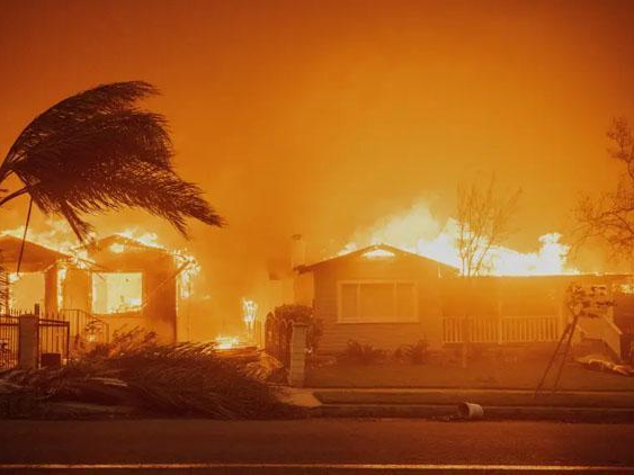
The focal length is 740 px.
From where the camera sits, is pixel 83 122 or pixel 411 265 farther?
pixel 411 265

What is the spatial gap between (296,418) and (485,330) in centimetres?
1336

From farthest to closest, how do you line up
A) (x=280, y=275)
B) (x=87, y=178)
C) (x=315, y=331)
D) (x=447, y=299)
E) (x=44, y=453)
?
(x=280, y=275), (x=447, y=299), (x=315, y=331), (x=87, y=178), (x=44, y=453)

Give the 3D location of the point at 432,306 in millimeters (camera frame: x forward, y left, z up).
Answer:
(22965, -3584, -2143)

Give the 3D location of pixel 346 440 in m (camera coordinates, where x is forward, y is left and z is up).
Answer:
(9.21, -0.36, -2.53)

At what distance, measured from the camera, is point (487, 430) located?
1031 centimetres

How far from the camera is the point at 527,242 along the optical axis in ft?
159

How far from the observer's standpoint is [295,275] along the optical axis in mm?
27582

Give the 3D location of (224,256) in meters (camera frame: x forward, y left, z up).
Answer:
(39.73, 4.99, -1.01)

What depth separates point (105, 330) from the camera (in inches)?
928

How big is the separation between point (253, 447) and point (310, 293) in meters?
15.4

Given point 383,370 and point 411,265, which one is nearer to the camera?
point 383,370

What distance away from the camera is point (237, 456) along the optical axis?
800 cm

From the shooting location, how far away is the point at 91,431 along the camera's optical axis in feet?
30.6

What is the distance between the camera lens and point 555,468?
7861 millimetres

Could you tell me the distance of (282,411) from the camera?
1130cm

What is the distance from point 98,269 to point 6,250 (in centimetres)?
289

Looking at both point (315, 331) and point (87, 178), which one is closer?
point (87, 178)

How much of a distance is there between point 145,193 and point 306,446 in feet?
17.9

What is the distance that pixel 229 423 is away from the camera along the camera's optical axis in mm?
10393

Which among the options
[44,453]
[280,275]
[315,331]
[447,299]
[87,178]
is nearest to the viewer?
[44,453]

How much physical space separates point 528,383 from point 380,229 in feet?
89.1

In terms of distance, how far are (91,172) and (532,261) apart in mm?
18218
